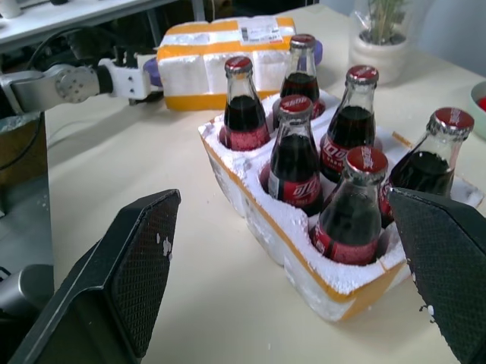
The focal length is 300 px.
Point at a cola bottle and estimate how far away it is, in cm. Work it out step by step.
Location: (426, 168)
Endpoints: (405, 155), (450, 188)
Size in the image = sqrt((450 - 405)**2 + (188 - 155)**2) = 56 px
True size ~ 4.7 cm
Distance = focal length * true size / size in the image = 300 * 4.7 / 56 = 25.2 cm
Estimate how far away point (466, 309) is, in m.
0.066
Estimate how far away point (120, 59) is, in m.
0.507
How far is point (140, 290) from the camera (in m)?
0.068
